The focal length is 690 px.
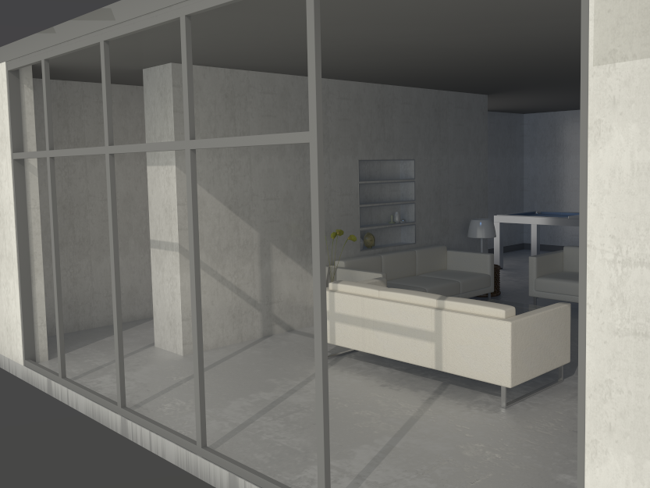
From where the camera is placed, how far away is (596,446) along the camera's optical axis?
7.11 feet

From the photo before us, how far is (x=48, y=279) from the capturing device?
22.6 feet

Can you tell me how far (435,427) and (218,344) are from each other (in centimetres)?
264

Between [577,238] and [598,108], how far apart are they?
10570mm

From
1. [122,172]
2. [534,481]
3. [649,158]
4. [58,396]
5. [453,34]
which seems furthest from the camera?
[122,172]

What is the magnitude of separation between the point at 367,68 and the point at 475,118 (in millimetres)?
2916

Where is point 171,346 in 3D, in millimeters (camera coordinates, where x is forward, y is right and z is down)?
(6212, -1357, 903)

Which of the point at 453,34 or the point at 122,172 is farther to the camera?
the point at 122,172

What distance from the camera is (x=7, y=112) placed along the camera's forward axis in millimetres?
5698

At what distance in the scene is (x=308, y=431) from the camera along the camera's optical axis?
4274mm

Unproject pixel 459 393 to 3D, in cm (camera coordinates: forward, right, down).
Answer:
(487, 95, 105)

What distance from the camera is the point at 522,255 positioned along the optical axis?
469 inches

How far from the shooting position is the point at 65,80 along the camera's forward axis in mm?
6817

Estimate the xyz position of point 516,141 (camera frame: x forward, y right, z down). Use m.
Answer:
(12.40, 3.47, -1.86)

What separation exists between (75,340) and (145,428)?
2674 mm

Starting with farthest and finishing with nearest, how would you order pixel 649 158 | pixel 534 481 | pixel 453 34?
pixel 453 34 > pixel 534 481 > pixel 649 158

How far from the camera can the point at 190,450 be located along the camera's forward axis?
4038 millimetres

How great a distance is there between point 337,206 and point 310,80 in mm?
4233

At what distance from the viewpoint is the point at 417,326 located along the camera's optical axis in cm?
502

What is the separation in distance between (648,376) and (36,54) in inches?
188

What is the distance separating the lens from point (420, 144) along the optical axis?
26.5 ft

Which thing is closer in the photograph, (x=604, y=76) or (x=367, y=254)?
(x=604, y=76)

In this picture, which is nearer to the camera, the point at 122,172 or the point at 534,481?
the point at 534,481
